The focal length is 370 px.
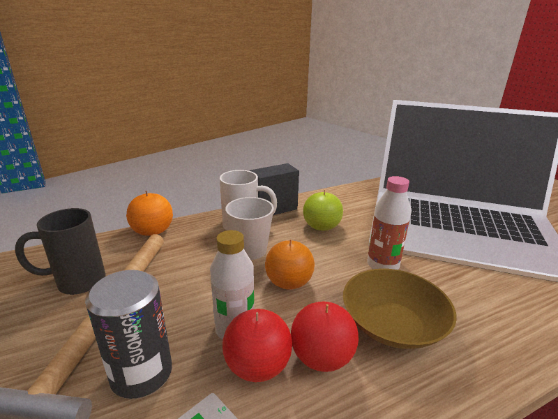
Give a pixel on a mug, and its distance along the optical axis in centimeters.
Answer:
(66,250), 49.5 centimeters

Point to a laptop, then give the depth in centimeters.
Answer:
(476, 184), 76.4 centimeters

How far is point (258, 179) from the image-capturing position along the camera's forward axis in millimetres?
692

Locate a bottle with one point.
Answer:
(390, 225)

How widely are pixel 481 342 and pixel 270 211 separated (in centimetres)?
33.3

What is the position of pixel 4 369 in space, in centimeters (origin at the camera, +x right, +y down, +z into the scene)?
(-30.7, 17.9, 41.8)

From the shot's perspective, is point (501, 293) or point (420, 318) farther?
point (501, 293)

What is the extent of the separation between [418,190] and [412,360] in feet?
1.446

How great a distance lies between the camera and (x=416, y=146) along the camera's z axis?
2.593ft

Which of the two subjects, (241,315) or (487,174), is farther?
(487,174)

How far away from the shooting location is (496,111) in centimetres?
74.5

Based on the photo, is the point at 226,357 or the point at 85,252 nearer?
the point at 226,357

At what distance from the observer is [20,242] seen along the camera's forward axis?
0.499 metres

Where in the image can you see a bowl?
(399, 308)

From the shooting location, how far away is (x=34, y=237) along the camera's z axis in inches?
19.77

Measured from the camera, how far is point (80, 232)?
1.633ft

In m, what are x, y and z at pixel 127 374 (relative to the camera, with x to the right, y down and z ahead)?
(-0.149, 0.162, 0.368)

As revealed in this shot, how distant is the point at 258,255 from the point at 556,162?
60.6 cm

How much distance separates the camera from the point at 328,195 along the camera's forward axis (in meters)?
0.672

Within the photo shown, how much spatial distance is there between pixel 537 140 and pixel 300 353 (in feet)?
2.134

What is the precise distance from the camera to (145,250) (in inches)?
22.99
